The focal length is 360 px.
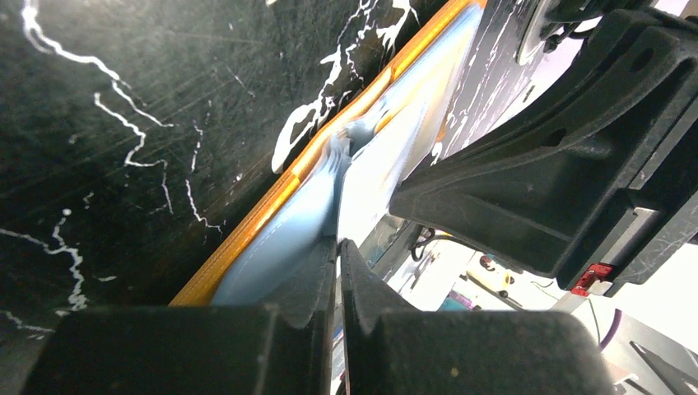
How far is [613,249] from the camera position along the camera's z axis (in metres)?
0.135

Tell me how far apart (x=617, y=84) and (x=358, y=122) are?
0.286 feet

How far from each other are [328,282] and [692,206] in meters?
0.123

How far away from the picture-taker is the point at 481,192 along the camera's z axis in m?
0.157

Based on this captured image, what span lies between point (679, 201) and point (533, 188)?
4.5 centimetres

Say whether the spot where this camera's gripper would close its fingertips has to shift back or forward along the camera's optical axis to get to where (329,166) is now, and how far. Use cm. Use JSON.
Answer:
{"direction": "back", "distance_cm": 3.8}

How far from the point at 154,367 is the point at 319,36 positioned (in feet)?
0.233

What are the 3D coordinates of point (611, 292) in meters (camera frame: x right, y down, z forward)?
(0.111, 0.038, 0.144)

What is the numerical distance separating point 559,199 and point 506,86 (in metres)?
0.264

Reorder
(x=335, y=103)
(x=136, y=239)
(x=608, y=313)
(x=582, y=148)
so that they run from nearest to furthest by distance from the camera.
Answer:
(x=136, y=239) < (x=335, y=103) < (x=582, y=148) < (x=608, y=313)

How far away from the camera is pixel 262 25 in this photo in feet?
0.209

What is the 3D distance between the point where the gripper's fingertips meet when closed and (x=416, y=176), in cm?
5.5

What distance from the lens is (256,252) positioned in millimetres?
102

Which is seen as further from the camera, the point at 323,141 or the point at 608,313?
the point at 608,313

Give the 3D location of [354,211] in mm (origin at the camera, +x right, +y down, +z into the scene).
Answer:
(5, 4, 145)

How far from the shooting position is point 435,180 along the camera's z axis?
16.2 centimetres

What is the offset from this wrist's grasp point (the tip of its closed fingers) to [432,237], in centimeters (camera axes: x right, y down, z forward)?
(11.3, 2.7, 28.8)

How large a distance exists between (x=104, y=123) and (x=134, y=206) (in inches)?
0.70

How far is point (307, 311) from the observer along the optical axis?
71 millimetres

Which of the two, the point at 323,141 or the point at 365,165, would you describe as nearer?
the point at 323,141

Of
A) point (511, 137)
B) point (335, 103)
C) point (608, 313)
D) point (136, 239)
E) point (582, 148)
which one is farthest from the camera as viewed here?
point (608, 313)

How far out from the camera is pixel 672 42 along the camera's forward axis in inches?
4.01

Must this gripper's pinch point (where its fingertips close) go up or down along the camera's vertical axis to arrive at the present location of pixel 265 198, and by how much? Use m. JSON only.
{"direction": "up", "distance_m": 0.018}

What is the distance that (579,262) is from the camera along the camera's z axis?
5.61 inches

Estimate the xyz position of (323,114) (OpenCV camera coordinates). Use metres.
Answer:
(-0.005, -0.024, 0.099)

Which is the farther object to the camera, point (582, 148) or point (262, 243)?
point (582, 148)

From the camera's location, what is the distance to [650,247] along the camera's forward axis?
5.04 inches
